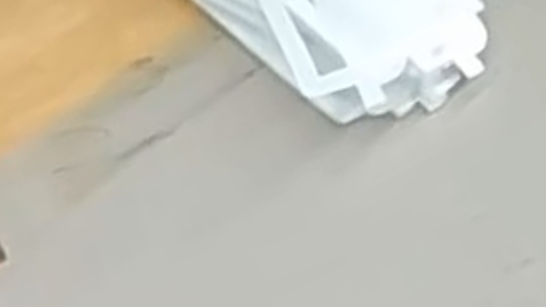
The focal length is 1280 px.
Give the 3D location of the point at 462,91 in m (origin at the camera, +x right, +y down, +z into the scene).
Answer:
(0.075, -0.025, 0.504)

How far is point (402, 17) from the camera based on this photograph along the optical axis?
498mm

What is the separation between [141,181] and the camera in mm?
494

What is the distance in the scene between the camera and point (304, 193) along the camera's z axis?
47.9 centimetres

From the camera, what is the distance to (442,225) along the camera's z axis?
0.458 metres

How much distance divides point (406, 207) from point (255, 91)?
0.088m

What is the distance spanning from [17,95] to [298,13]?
12.6 centimetres

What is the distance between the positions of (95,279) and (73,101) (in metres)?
0.102

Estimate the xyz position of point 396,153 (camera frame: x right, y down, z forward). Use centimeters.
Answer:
(4.7, 0.0, 48.8)

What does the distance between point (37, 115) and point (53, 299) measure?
0.340 ft

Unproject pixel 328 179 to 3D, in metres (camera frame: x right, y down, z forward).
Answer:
(0.021, 0.010, 0.483)

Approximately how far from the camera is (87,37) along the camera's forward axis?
0.553 m

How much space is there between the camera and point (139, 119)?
1.704 ft

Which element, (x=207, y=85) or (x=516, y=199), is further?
(x=207, y=85)

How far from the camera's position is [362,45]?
48.8 centimetres

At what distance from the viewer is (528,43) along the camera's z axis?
0.517 m

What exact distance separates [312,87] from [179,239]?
7.7 centimetres

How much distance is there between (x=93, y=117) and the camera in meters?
0.525

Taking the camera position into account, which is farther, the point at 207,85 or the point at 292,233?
the point at 207,85

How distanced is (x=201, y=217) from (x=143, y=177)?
3.4 centimetres

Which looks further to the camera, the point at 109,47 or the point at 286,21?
the point at 109,47
